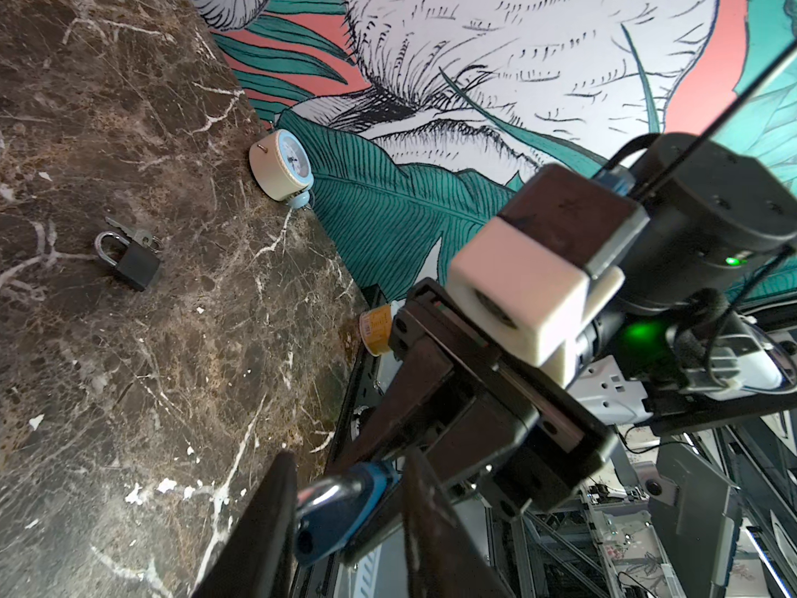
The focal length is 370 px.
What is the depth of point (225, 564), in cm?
6.1
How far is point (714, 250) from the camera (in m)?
0.143
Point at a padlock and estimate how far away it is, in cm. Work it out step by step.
Location: (341, 509)
Opposite edges: (328, 477), (356, 533)
Size in pixels = sqrt((356 - 328)^2 + (533 - 477)^2) = 63 px
Real size ≈ 2.3 cm
Depth = focal length * real size / size in pixels = 370 * 2.3 / 63 = 13.5 cm
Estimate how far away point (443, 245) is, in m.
0.690
